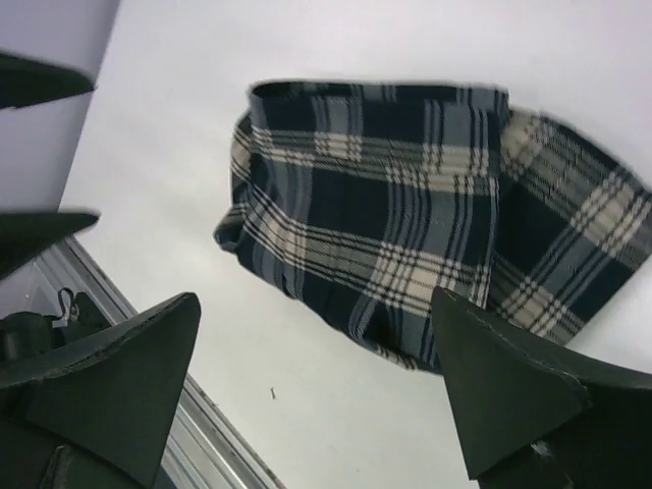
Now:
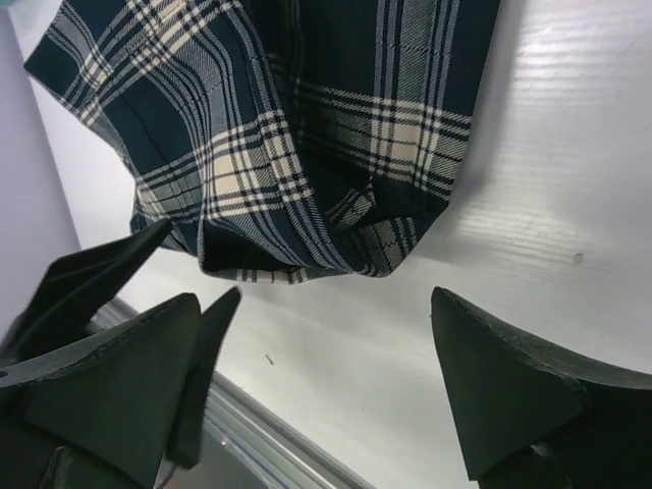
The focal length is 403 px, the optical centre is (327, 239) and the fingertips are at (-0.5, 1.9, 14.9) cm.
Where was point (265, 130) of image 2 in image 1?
[478, 278]
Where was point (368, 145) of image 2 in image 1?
[501, 301]
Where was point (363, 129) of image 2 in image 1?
[505, 291]
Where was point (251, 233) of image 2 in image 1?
[411, 328]
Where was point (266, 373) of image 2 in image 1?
[260, 403]
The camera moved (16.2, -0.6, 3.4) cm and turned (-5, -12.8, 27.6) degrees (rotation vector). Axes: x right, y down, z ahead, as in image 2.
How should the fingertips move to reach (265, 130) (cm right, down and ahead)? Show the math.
Match in image 1: (478, 278)
Lens distortion: small
With the camera's turn undone = (478, 278) rotated by (5, 12.8, -27.6) degrees = (582, 140)
Shift in x = 582 - 265 = 317 px
Pixels from centre = 582 - 327 = 255 px
Depth = (focal length * move right - pixels from centre * move ahead) / shift = (403 * 16.2 - 255 * 3.4) / 317 = (6528.6 - 867) / 317 = 5661.6 / 317 = 17.9 cm
Right of the camera = (x - centre x) * depth / focal length = (265 - 327) * 17.9 / 403 = -2.8 cm
Down from the camera = (y - centre y) * depth / focal length = (130 - 239) * 17.9 / 403 = -4.8 cm
From the fingertips = (right, down, depth) - fingertips = (-2.8, -4.8, 17.9) - (-0.5, 1.9, 14.9) = (-2.3, -6.7, 3.0) cm
Between the fingers? no
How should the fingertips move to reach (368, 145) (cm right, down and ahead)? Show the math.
Match in image 1: (501, 301)
Lens distortion: small
With the camera's turn undone = (501, 301) rotated by (5, 12.8, -27.6) degrees = (620, 150)
Shift in x = 620 - 368 = 252 px
Pixels from centre = 620 - 327 = 293 px
Depth = (focal length * move right - pixels from centre * move ahead) / shift = (403 * 16.2 - 293 * 3.4) / 252 = (6528.6 - 996.2) / 252 = 5532.4 / 252 = 22.0 cm
Right of the camera = (x - centre x) * depth / focal length = (368 - 327) * 22.0 / 403 = 2.2 cm
Down from the camera = (y - centre y) * depth / focal length = (145 - 239) * 22.0 / 403 = -5.1 cm
From the fingertips = (right, down, depth) - fingertips = (2.2, -5.1, 22.0) - (-0.5, 1.9, 14.9) = (2.7, -7.0, 7.1) cm
Between the fingers? no
